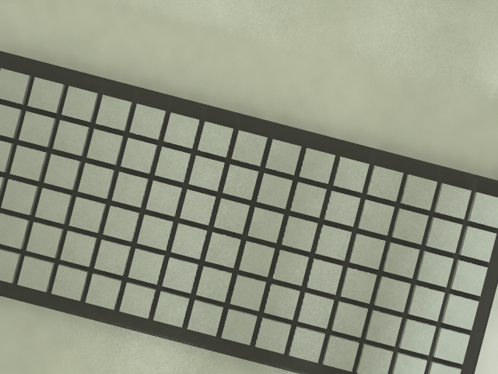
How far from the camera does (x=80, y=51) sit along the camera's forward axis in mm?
356

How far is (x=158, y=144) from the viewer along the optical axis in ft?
1.12

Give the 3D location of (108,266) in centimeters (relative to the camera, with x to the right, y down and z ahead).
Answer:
(-7.6, 4.3, 33.9)

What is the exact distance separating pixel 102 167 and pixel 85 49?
7.0 cm

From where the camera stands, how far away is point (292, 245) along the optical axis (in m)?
0.34

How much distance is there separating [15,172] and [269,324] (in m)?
0.16

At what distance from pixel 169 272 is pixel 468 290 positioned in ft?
0.53

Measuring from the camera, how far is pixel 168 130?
33.9 cm

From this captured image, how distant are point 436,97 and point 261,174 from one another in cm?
11.0

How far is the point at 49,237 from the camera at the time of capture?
33.9 centimetres

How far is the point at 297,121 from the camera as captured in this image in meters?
0.36

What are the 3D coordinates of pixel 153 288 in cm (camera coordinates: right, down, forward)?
(-5.2, 5.5, 34.2)

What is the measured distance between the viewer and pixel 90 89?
34.2 cm

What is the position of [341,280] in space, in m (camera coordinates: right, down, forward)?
(0.051, 0.051, 0.342)

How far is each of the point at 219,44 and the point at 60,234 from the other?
138mm

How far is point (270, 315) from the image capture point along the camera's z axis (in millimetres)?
342

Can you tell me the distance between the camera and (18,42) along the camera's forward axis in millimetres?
356

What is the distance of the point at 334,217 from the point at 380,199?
27mm
